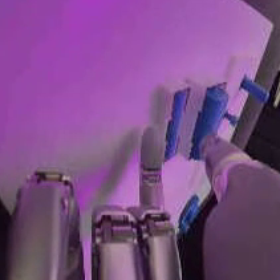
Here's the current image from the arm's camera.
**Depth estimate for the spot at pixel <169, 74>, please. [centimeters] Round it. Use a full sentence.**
From the lens, the spot at pixel <169, 74> is about 13 cm away.

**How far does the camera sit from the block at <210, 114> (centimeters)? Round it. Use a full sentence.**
Along the camera's viewing axis, the block at <210, 114> is 15 cm out.

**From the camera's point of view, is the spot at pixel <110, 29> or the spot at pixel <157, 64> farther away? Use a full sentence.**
Between the spot at pixel <157, 64> and the spot at pixel <110, 29>, the more distant from the lens is the spot at pixel <157, 64>.

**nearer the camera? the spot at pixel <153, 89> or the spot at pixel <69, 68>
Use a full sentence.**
From the camera's viewpoint, the closer of the spot at pixel <153, 89> and the spot at pixel <69, 68> is the spot at pixel <69, 68>.

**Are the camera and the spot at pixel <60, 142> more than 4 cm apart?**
Yes.

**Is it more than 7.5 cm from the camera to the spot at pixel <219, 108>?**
Yes.

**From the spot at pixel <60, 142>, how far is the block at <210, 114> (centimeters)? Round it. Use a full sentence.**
A straight line from the spot at pixel <60, 142> to the block at <210, 114> would be 12 cm long.

